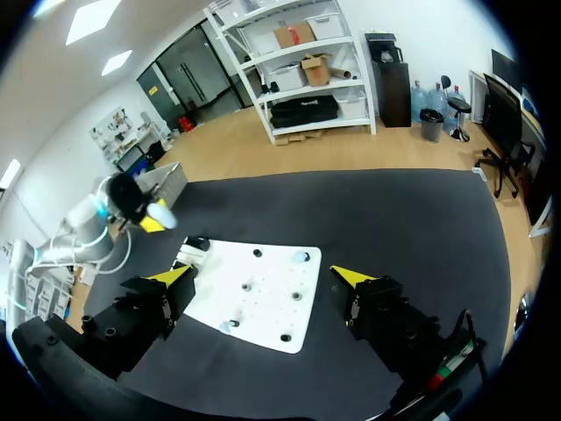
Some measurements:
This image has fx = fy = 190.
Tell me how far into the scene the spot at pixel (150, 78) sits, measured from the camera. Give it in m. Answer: About 3.099 metres from the camera.
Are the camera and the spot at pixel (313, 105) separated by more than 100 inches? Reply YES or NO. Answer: NO
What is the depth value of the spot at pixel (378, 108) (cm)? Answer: Estimated at 168.1 centimetres.
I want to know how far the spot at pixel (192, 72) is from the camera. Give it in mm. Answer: About 2994 millimetres from the camera.
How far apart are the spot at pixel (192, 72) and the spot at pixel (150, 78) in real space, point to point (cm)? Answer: Around 134.5 centimetres, point to point.
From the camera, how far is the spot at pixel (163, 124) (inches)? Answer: It's roughly 158.2 inches from the lens.
